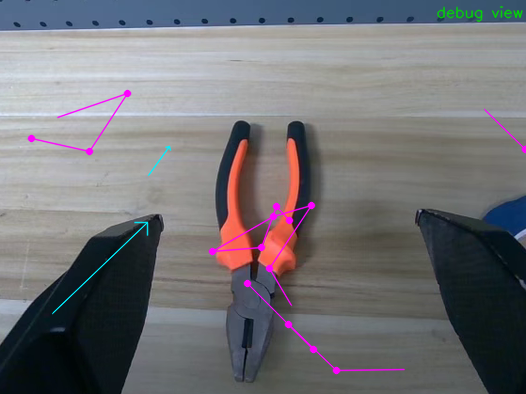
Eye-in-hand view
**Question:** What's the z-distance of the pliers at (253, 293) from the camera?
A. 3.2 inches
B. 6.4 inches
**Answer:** B

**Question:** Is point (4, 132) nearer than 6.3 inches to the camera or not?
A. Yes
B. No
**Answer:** B

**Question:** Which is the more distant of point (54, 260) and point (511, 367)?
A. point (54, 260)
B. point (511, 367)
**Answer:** A

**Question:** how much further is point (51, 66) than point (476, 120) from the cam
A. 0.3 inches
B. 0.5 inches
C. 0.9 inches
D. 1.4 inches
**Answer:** D

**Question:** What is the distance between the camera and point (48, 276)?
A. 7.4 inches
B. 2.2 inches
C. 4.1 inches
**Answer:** A

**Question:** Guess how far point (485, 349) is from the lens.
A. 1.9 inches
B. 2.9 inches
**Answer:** B

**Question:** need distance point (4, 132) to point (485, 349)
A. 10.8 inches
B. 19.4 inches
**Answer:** A

